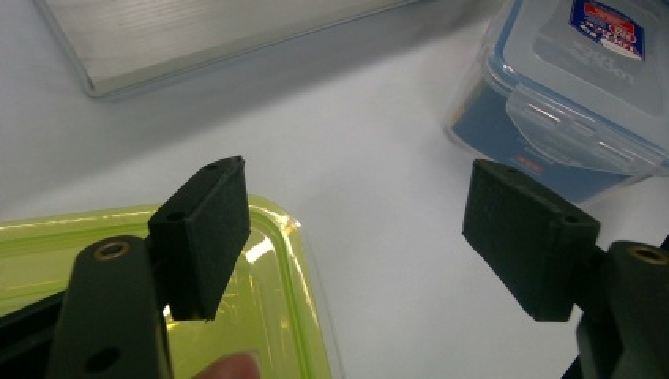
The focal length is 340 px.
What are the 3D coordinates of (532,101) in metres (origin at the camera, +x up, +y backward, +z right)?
(0.044, -0.171, 0.101)

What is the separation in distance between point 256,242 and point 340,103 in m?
0.117

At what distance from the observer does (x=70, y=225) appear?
0.389 feet

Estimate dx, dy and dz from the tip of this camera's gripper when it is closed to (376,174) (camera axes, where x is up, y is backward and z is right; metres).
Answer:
(0.016, -0.102, 0.017)

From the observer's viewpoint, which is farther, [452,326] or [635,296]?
[452,326]

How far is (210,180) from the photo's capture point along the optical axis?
88 millimetres

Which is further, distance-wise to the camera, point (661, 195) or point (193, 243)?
point (661, 195)

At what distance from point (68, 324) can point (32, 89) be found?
0.204 m

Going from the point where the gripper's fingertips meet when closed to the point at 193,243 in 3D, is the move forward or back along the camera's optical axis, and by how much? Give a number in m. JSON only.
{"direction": "back", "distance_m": 0.040}

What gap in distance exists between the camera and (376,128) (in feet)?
0.766

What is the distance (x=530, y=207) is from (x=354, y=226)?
118 mm

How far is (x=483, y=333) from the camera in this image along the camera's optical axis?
178 millimetres

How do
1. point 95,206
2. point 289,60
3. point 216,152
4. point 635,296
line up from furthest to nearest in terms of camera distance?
point 289,60 > point 216,152 > point 95,206 > point 635,296

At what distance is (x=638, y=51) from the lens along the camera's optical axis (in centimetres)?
21.4

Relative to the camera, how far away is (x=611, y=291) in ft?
0.210

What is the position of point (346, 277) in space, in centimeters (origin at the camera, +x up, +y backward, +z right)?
(-4.6, -17.8, 0.7)

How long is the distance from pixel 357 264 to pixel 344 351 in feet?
0.142

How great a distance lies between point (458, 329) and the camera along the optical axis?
176mm

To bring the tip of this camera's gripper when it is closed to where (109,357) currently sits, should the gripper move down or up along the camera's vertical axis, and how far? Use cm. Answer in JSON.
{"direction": "down", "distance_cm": 1.8}

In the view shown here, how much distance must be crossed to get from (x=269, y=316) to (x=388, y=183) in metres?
0.105

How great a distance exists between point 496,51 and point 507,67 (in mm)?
12

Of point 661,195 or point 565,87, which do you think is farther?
point 661,195

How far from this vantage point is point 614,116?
0.579ft

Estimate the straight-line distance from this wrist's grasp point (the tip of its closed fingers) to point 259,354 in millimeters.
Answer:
87

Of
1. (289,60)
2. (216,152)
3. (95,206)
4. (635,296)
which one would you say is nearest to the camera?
(635,296)

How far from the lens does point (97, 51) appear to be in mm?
198

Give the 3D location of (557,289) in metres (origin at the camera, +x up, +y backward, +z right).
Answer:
(-0.023, -0.079, 0.052)
